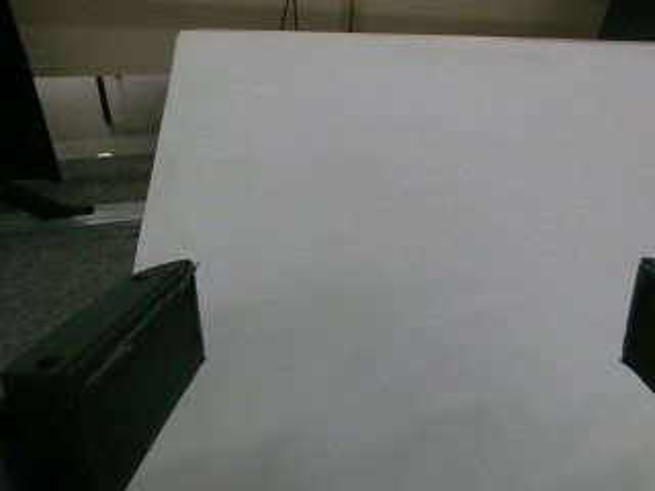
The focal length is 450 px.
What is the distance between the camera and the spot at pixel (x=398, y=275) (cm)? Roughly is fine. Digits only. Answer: 19
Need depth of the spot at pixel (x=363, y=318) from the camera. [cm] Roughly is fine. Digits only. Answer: 17
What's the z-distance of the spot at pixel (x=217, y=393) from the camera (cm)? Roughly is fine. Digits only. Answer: 15
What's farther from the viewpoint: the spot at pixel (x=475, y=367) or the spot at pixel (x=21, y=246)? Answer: spot at pixel (x=21, y=246)
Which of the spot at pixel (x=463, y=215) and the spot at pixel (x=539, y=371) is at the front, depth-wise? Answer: spot at pixel (x=539, y=371)
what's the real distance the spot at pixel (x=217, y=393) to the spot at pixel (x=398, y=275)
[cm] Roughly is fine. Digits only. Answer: 9
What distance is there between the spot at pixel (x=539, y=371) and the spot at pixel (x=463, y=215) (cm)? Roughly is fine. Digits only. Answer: 9
